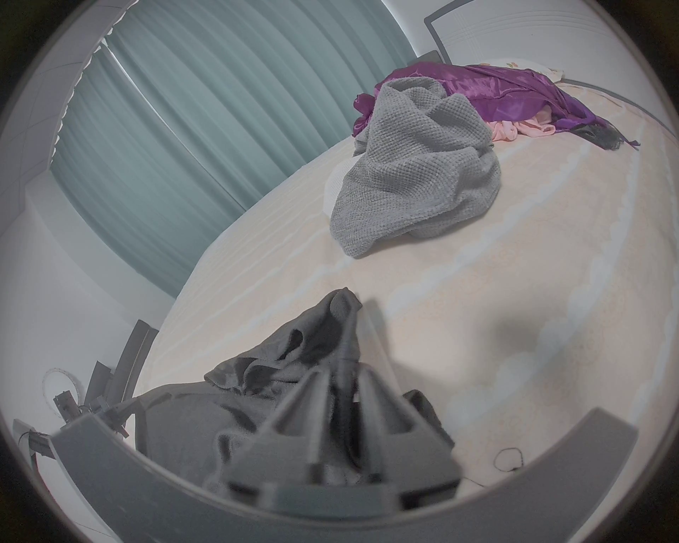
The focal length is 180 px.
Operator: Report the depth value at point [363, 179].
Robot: Roughly 0.164 meters.
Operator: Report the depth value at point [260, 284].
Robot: Roughly 0.259 meters.
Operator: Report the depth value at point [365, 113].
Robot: Roughly 0.234 meters.
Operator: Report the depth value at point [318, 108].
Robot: Roughly 0.983 meters.
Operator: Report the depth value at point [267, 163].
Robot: Roughly 1.174 meters.
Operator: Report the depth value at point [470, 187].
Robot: Roughly 0.109 meters.
